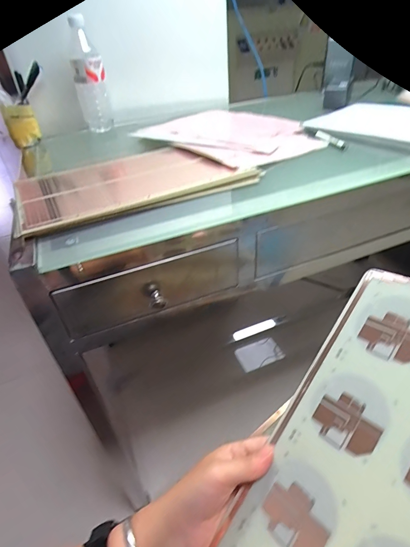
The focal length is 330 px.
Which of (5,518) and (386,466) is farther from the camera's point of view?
(5,518)

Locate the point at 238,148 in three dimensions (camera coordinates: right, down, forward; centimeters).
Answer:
(5.9, -22.0, 58.6)

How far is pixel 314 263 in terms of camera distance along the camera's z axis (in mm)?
548

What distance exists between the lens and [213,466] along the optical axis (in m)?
0.30

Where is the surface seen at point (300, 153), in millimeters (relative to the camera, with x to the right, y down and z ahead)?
(168, -212, 587)

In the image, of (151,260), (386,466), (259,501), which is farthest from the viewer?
(151,260)

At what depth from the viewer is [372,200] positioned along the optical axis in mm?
530

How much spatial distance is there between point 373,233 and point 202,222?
1.073 feet

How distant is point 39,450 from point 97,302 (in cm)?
101.4

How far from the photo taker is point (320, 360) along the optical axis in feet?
1.08

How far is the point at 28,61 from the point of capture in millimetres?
673

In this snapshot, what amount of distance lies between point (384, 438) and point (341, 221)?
0.34 m

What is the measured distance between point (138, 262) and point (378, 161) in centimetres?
41.4

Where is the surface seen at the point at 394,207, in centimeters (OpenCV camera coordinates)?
(32.0, -11.2, 56.1)

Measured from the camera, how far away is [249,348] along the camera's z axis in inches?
42.42

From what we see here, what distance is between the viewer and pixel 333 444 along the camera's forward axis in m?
0.28

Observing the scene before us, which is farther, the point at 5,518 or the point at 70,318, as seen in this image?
the point at 5,518

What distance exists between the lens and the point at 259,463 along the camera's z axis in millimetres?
297

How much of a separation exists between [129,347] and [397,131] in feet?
3.02

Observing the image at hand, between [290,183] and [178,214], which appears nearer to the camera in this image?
[178,214]

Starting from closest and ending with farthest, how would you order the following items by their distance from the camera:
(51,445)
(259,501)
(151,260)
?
(259,501)
(151,260)
(51,445)

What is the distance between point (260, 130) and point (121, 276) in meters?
0.44

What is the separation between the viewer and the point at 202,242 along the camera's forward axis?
442 millimetres
